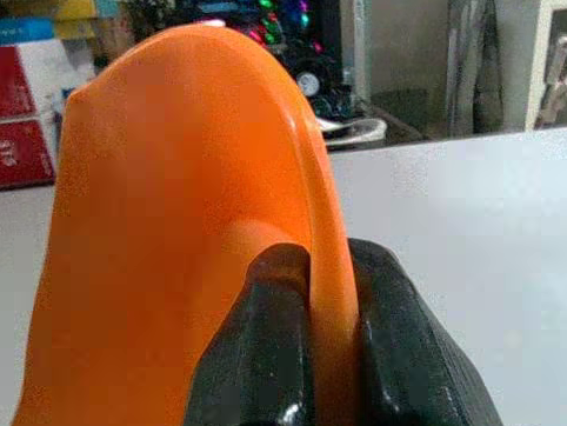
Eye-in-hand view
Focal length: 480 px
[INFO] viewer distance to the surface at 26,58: 73.3 cm
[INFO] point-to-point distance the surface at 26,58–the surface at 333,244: 81.2 cm
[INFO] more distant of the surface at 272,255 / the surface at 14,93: the surface at 14,93
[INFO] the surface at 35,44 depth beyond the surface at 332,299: 70.3 cm
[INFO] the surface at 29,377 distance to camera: 19.0 cm
